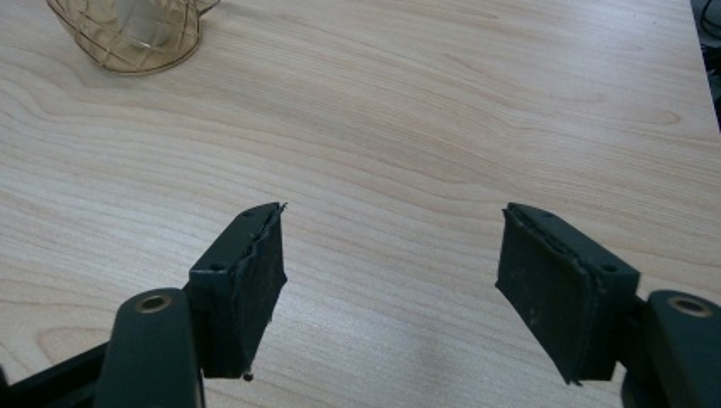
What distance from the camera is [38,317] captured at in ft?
0.47

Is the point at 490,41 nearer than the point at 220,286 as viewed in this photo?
No

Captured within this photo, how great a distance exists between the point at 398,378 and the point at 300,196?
8.9 centimetres

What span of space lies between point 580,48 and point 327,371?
0.26m

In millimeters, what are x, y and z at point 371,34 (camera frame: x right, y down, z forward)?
(8, -112, 245)

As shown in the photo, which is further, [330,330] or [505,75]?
[505,75]

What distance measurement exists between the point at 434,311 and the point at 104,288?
0.439ft

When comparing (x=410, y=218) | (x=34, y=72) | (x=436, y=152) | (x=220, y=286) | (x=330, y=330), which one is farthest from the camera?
(x=34, y=72)

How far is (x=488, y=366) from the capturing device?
0.453 ft

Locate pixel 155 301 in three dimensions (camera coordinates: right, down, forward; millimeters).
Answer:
(-36, 18, 66)

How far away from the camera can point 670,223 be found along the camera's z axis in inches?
6.87

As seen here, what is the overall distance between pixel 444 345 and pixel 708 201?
0.16 metres

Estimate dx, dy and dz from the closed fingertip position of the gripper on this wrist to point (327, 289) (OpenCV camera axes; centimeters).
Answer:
(-2.2, 2.9, 3.9)

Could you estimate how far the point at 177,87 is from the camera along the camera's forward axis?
21.2 centimetres

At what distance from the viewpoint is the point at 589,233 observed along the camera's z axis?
0.558ft

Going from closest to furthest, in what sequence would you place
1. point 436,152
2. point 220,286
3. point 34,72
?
1. point 220,286
2. point 436,152
3. point 34,72

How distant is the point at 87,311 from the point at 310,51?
181mm

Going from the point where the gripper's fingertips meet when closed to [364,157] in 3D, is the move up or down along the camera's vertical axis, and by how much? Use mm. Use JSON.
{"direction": "up", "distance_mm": 30}

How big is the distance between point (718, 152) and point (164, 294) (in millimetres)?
270

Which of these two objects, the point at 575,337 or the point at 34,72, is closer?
the point at 575,337

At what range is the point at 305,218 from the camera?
16.9 cm

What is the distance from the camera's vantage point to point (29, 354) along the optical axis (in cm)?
13.5

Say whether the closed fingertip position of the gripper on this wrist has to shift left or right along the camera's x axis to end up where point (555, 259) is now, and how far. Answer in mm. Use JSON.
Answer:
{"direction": "right", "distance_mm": 33}

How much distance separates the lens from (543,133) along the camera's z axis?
0.665ft

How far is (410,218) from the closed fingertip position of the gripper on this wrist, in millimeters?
60

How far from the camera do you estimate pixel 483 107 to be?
0.695 ft

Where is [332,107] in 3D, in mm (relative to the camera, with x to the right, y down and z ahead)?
(-15, -54, 207)
